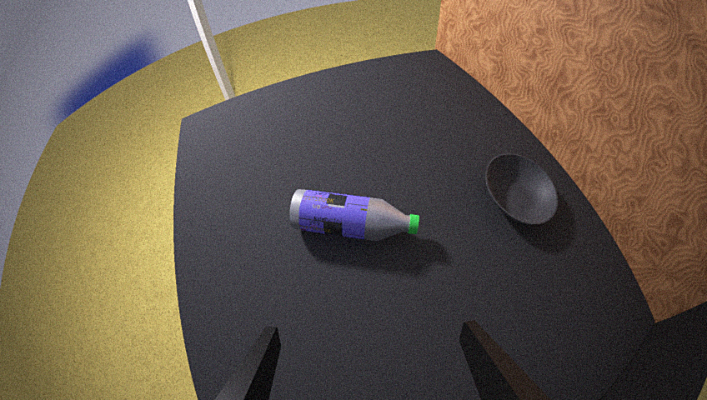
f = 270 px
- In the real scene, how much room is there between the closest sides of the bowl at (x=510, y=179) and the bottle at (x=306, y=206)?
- About 14.0 cm.
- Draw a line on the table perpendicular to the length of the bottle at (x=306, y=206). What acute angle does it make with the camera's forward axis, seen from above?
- About 10 degrees.
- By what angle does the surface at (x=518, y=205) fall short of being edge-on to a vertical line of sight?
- About 90 degrees.
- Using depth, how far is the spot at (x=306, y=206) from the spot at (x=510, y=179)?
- About 40.4 cm.
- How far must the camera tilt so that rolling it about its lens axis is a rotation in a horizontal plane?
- About 33 degrees.
